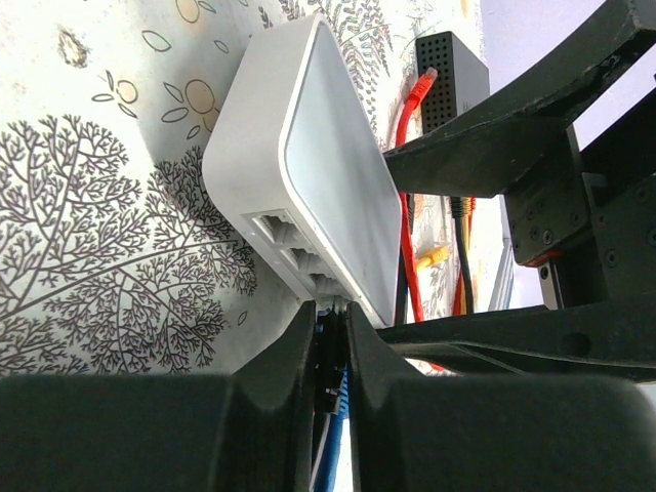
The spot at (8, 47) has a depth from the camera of 8.4 cm.
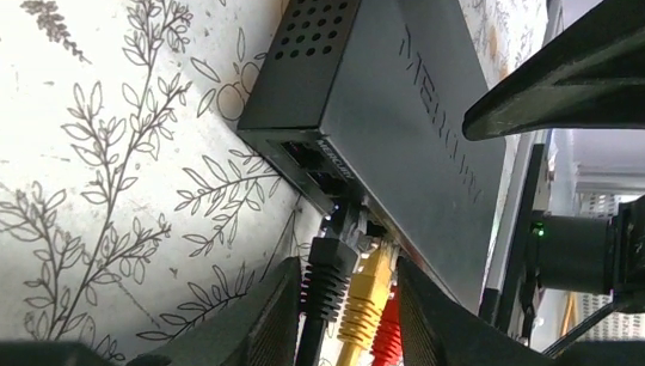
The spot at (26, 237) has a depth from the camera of 8.9 cm.
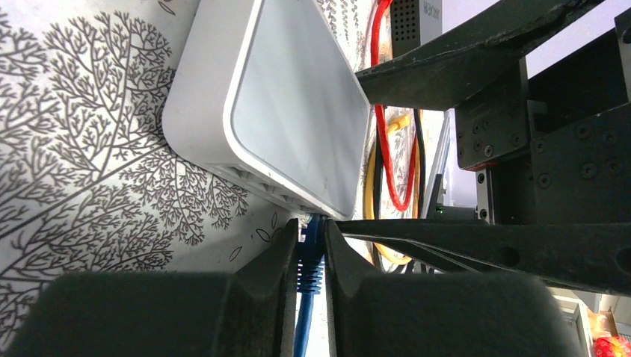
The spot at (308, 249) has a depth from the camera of 13.7 cm.
